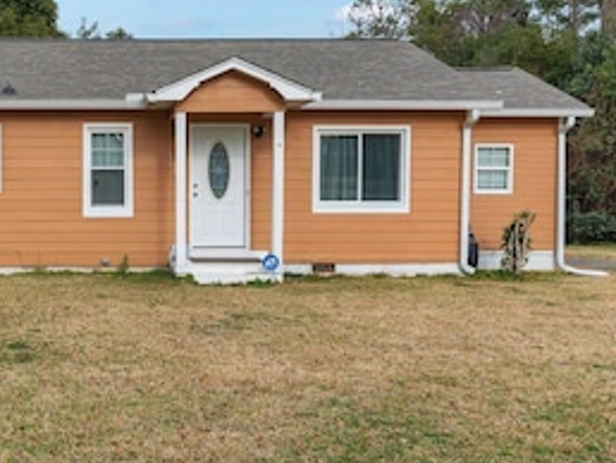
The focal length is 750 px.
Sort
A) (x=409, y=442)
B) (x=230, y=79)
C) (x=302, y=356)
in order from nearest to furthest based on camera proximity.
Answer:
(x=409, y=442) → (x=302, y=356) → (x=230, y=79)

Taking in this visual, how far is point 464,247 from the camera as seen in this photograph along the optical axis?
12.2 metres

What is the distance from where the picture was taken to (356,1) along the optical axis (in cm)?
4201

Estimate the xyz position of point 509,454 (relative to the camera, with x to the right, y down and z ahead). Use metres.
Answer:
(1.06, 1.24, 4.57)

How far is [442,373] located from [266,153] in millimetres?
5820

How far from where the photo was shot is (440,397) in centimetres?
558

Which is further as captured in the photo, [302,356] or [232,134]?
[232,134]

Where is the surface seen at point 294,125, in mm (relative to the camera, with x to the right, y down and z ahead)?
(-263, -1586, 11490)

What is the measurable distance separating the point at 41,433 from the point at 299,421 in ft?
5.27

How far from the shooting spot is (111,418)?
458 centimetres

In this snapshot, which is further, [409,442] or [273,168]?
[273,168]

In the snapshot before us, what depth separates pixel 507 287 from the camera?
11.1 metres

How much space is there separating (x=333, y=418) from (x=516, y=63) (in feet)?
76.6

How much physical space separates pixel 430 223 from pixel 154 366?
6.95m

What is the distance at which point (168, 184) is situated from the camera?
11179 mm

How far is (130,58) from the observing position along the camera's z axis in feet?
41.1

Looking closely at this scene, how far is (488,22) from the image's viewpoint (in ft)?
124

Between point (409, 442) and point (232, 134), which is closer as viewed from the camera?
point (409, 442)

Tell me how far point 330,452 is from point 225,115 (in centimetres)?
738

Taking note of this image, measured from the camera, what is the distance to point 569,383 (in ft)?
20.4

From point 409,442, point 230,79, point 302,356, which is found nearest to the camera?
point 409,442

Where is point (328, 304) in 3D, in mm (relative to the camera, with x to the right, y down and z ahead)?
(174, 858, 9216)

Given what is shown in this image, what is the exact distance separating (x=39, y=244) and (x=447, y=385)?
6.97m
